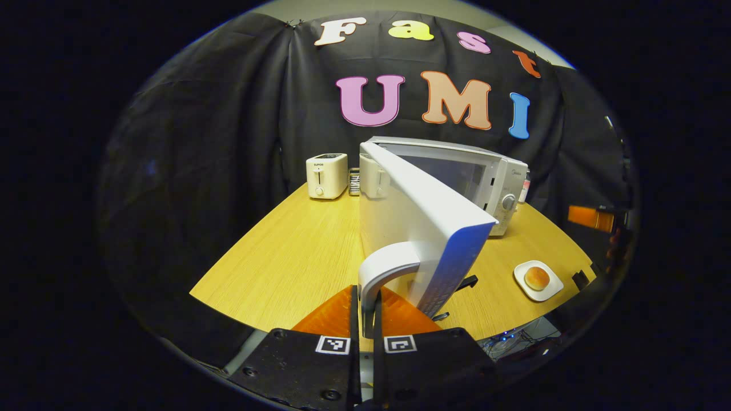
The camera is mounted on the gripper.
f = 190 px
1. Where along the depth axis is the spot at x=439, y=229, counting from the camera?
The spot at x=439, y=229 sits about 8 cm away.
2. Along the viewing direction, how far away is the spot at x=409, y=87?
The spot at x=409, y=87 sits about 59 cm away.
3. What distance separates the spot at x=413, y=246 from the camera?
Somewhere near 11 cm.
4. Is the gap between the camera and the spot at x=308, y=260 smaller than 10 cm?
no
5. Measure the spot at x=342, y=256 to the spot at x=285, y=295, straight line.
Best guess: 14 cm.
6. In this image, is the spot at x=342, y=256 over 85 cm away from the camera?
no
